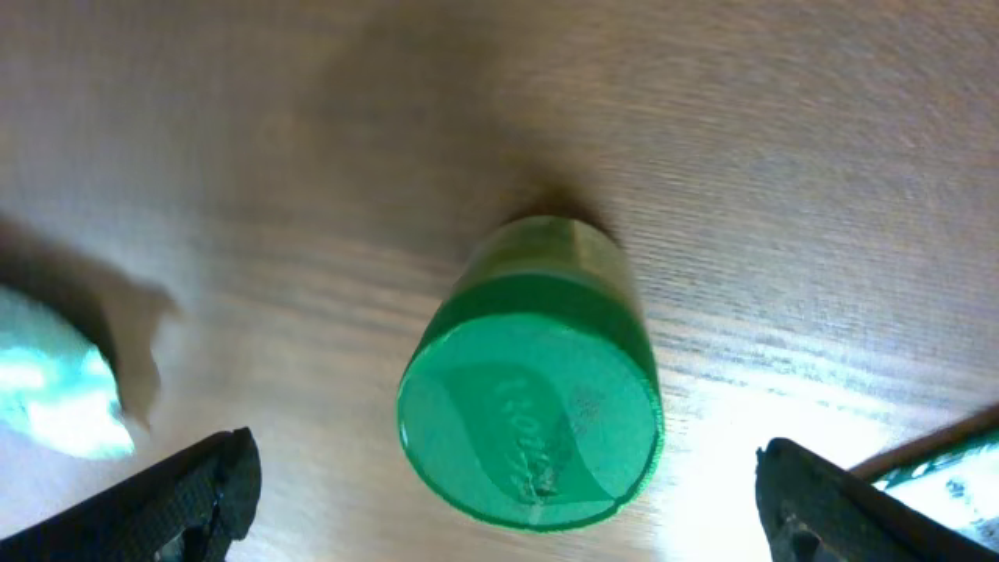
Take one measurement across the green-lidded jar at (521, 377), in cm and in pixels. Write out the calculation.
Real span ~ 6.0 cm
Edges: (399, 394), (652, 359)
Span in pixels = sqrt((652 - 399)**2 + (394 - 359)**2) = 255 px
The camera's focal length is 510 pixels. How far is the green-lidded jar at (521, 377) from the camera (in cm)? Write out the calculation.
Depth = focal length * real span / span in pixels = 510 * 6.0 / 255 = 12.0 cm
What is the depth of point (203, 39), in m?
0.181
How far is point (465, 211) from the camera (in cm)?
19.0
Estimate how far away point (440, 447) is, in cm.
12.5
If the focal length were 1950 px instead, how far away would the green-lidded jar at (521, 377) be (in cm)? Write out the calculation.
Depth = focal length * real span / span in pixels = 1950 * 6.0 / 255 = 45.9 cm
